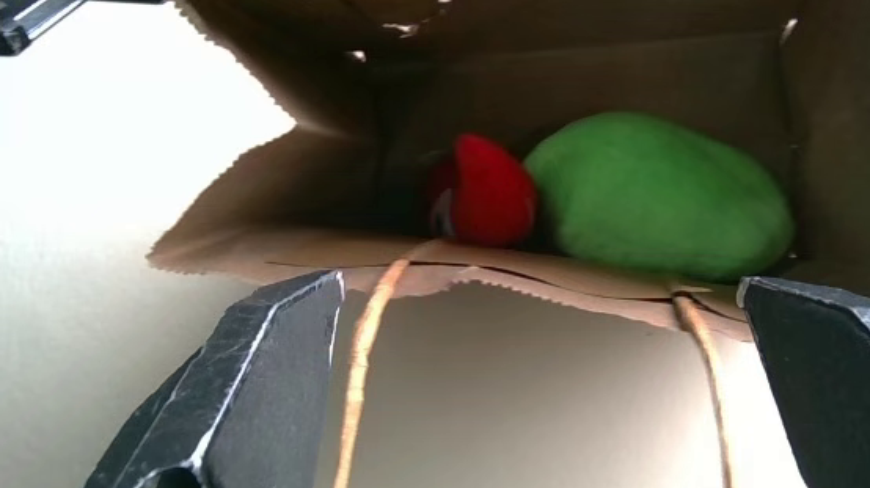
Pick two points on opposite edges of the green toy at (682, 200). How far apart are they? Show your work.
True size ≈ 9.5 cm
Edges: (529, 172), (792, 220)
Size in the image = √((792 - 529)² + (220 - 172)²) = 267 px
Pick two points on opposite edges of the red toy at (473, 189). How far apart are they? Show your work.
True size ≈ 4.1 cm
Edges: (429, 182), (536, 200)
Size in the image = √((536 - 429)² + (200 - 182)²) = 109 px
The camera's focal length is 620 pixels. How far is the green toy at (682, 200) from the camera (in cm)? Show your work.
Distance from the camera = focal length × true size / size in the image = 620 × 9.5 / 267 = 22.1 cm
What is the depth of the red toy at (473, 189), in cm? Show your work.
Distance from the camera = focal length × true size / size in the image = 620 × 4.1 / 109 = 23.3 cm
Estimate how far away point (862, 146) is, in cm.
19.6
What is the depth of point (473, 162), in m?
0.210
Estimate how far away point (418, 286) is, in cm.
14.3
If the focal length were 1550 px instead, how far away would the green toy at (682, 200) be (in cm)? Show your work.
Distance from the camera = focal length × true size / size in the image = 1550 × 9.5 / 267 = 55.1 cm
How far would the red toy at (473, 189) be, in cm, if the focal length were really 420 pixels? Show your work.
Distance from the camera = focal length × true size / size in the image = 420 × 4.1 / 109 = 15.8 cm
